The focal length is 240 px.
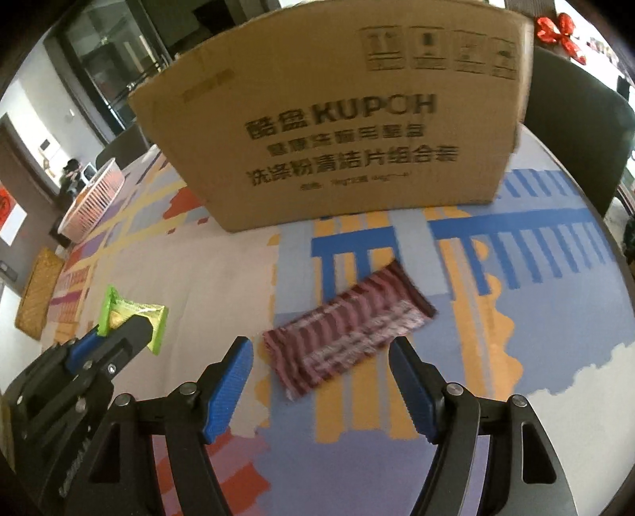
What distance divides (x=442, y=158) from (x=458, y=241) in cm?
5.7

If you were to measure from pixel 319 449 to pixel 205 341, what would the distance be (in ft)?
0.355

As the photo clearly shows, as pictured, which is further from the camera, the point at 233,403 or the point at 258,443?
the point at 258,443

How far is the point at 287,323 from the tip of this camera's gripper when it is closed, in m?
0.028

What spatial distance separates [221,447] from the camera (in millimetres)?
118

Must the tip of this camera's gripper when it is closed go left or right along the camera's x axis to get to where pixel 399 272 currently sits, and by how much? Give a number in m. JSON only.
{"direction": "right", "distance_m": 0.048}

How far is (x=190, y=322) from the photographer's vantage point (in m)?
0.171

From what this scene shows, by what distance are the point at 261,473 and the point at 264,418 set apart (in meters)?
0.037

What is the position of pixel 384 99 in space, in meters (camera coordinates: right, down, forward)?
(0.031, -0.086, 0.096)

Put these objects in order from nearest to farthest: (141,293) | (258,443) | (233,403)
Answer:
(233,403), (258,443), (141,293)

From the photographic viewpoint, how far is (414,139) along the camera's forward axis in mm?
115

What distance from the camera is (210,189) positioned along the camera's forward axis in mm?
155

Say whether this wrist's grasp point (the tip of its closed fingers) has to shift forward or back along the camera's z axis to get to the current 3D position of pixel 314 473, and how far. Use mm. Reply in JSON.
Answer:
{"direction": "back", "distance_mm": 28}

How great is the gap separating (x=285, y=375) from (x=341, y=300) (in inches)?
2.18

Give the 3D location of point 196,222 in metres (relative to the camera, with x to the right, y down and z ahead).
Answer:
(-0.134, -0.055, 0.234)

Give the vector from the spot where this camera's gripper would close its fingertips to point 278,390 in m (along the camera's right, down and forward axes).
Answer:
(-0.026, 0.032, 0.001)

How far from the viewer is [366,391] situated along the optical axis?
11.9 cm

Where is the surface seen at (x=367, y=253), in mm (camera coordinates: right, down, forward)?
(31, -13, 162)

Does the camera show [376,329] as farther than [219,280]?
No

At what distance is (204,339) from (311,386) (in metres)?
0.089

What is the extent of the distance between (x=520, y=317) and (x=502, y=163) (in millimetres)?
99

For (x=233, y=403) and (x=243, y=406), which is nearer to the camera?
(x=233, y=403)

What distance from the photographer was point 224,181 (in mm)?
149

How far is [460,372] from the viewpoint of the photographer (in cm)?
10.9

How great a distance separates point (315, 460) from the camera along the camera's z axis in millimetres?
105

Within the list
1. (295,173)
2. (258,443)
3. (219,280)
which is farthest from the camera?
(219,280)

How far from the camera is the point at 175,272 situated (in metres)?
0.205
